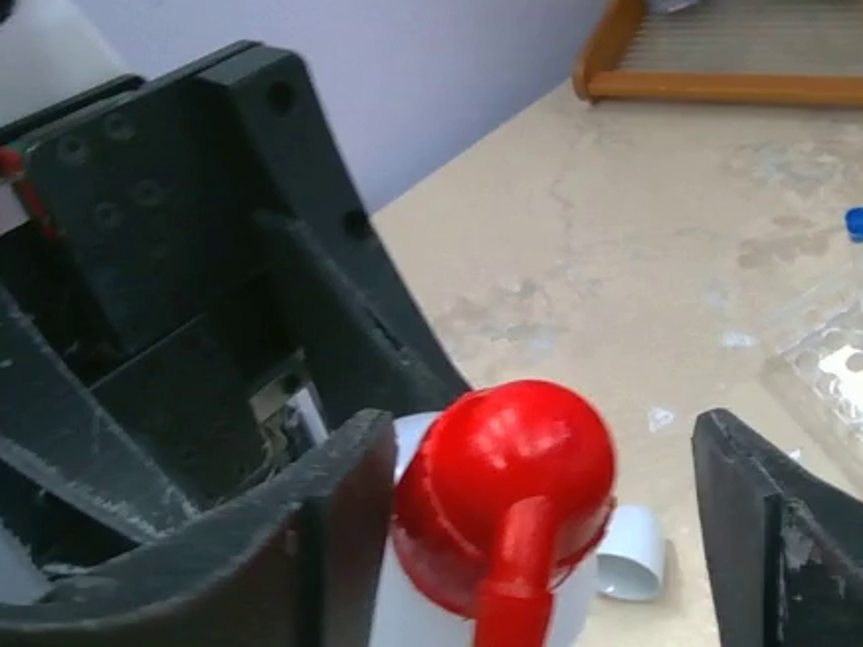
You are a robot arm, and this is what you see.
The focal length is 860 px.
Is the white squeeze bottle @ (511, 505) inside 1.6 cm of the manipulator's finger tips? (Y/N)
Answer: N
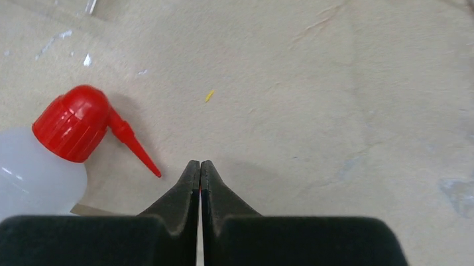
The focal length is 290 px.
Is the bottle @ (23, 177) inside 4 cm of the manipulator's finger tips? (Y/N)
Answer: N
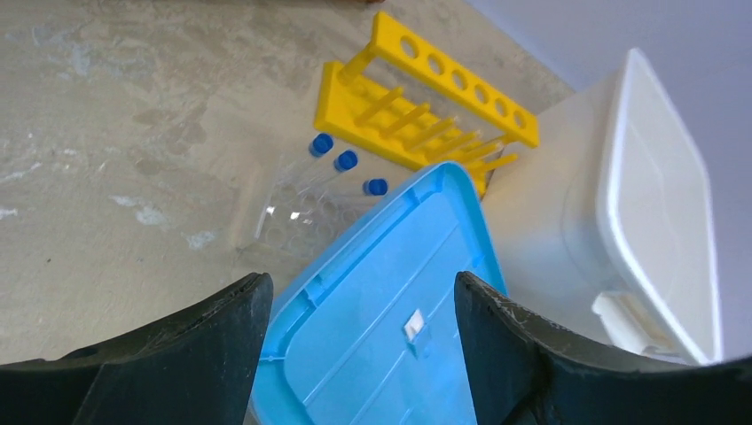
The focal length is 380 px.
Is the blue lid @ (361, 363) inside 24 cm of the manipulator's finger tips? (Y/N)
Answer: Y
